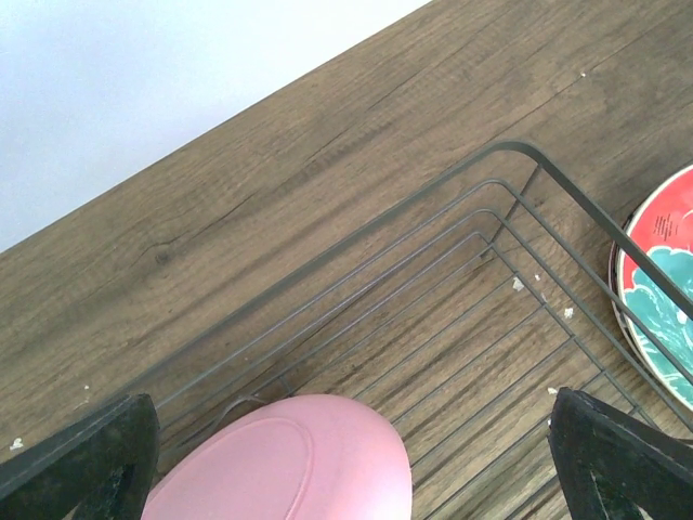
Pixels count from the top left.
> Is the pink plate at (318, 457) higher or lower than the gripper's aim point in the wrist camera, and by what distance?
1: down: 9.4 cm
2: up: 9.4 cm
1: down: 9.4 cm
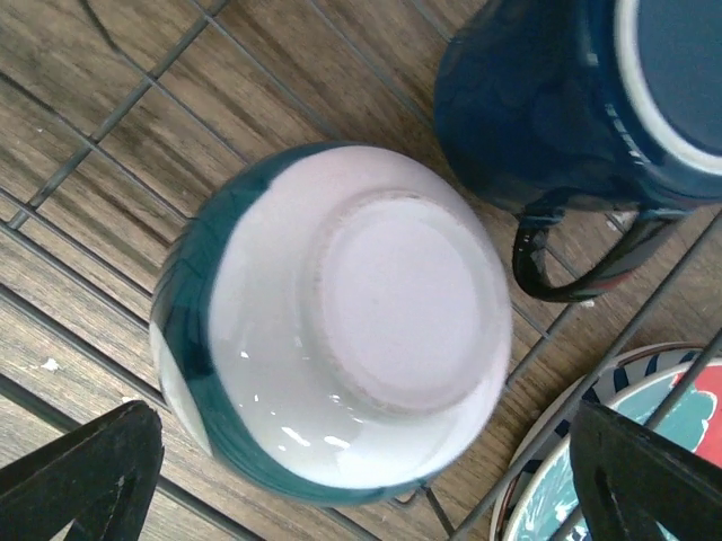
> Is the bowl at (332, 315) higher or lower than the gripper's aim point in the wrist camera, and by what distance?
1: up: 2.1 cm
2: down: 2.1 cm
1: up: 2.1 cm
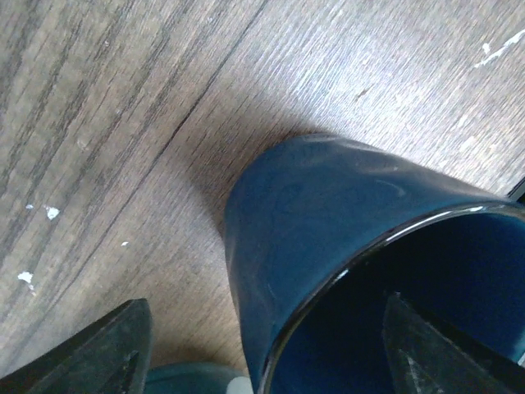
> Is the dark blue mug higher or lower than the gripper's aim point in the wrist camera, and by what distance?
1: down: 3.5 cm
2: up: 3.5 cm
2: up: 3.5 cm
